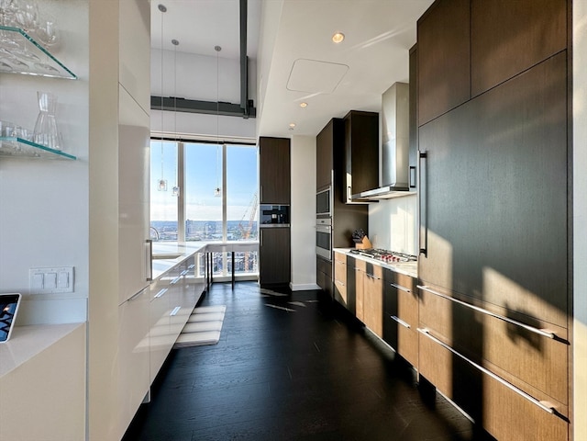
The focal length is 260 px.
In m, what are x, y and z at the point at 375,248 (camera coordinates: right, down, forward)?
(1.20, 0.41, 3.81)

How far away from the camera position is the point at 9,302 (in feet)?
3.32

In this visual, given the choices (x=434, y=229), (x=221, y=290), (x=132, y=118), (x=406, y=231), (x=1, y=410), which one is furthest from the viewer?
(x=221, y=290)

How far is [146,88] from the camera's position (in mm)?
1770

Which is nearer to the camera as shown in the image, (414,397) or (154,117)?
(414,397)

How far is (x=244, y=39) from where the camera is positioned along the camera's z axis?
3959 mm

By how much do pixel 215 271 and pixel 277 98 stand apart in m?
3.75

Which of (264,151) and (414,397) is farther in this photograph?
(264,151)

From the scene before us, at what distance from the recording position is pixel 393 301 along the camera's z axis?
93.5 inches

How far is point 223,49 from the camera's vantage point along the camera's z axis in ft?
15.6

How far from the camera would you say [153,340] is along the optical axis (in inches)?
75.5

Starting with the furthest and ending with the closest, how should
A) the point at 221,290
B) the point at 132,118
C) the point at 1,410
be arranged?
the point at 221,290, the point at 132,118, the point at 1,410

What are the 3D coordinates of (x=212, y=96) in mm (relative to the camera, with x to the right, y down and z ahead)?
(-1567, -2399, 5043)

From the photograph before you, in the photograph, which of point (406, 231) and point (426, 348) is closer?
point (426, 348)

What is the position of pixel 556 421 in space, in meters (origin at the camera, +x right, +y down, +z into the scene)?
(1.11, 0.85, 1.11)

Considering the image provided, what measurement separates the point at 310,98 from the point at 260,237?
2.59 m

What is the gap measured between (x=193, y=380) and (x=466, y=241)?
2256 mm

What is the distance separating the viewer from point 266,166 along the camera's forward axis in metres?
4.90

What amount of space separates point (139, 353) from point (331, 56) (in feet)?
9.10

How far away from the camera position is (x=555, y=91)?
1118 millimetres

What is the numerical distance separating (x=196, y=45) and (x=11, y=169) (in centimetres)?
463

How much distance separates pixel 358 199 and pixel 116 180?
3025 mm

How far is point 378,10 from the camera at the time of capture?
1.85 m
